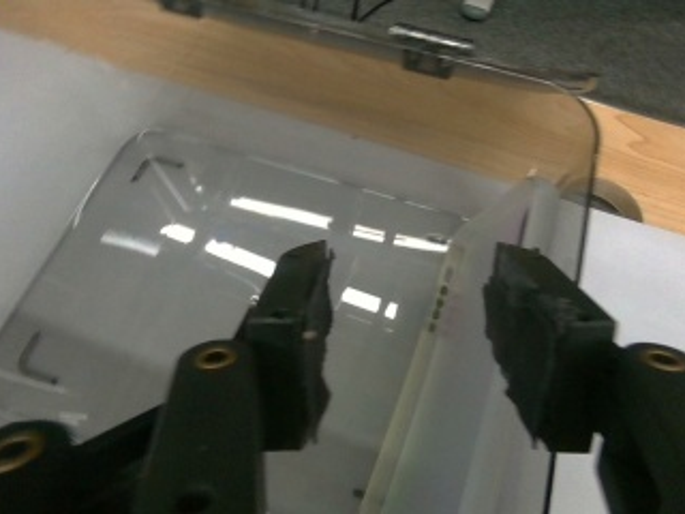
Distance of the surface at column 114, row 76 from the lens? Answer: 29.6 cm
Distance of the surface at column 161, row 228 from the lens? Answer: 25.1 cm
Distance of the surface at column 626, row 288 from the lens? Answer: 23.1 cm
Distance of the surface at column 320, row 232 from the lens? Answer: 24.8 cm
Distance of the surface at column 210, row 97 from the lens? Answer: 28.6 cm
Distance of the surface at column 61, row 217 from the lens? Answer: 25.5 cm
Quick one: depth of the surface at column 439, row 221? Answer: 24.9 cm
